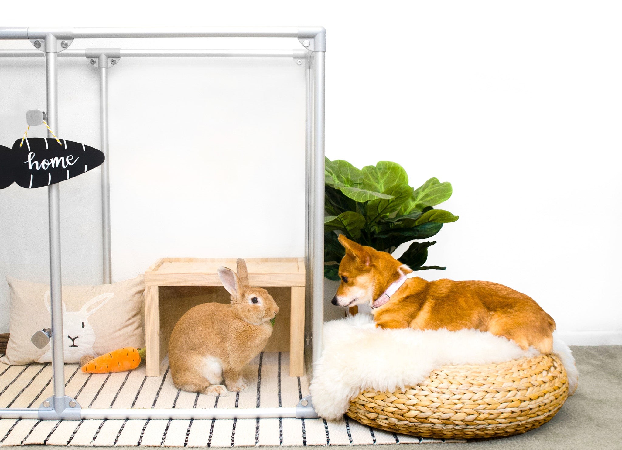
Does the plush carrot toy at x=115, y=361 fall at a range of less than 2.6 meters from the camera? yes
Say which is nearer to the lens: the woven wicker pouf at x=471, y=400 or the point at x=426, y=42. the woven wicker pouf at x=471, y=400
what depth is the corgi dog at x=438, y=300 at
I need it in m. around 1.81 meters
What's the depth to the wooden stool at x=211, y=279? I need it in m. around 1.75 meters
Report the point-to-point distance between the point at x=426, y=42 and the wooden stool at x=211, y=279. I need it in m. around 1.09 meters
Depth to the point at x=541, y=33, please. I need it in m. around 2.28 meters
